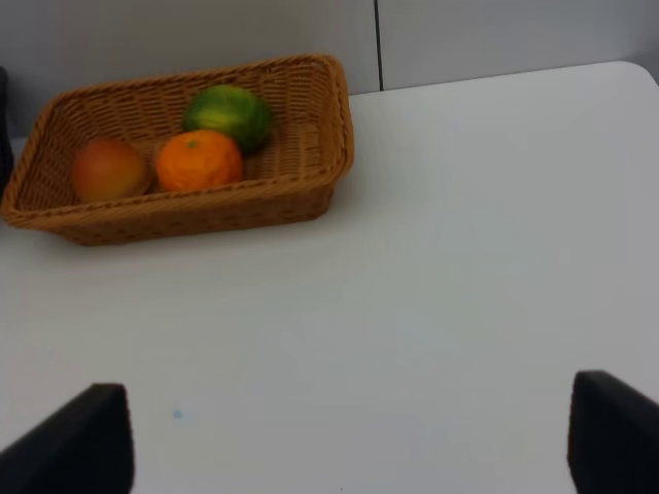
My fingers vs the light tan basket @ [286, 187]: how far apart, left to right, in centimetres? Reply in plain English.
3.5 centimeters left, approximately.
Work out how far the gripper fingertips are from the orange @ [198, 160]. (in centimetres) Reply in plain English.
The fingertips are 42.9 centimeters from the orange @ [198, 160].
What forward advance puts the fingertips level with the light tan basket, in centimetres? Reply in plain English.
Close to 35.8 centimeters.
